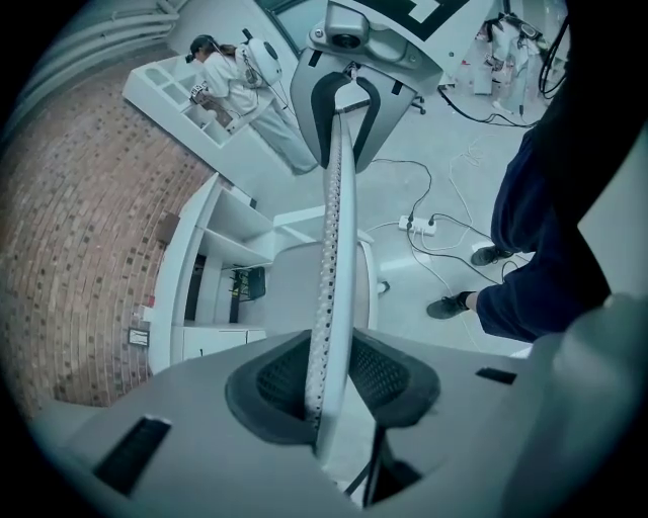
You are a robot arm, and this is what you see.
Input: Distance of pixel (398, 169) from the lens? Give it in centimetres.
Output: roughly 101.7 cm
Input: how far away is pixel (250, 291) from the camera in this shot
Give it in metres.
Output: roughly 1.213 m
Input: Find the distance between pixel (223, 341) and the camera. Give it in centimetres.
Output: roughly 65.6 cm
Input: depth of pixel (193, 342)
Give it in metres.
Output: roughly 0.519 m
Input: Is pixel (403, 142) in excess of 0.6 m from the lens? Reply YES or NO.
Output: YES
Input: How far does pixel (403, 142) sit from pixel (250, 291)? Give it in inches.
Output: roughly 74.3 in
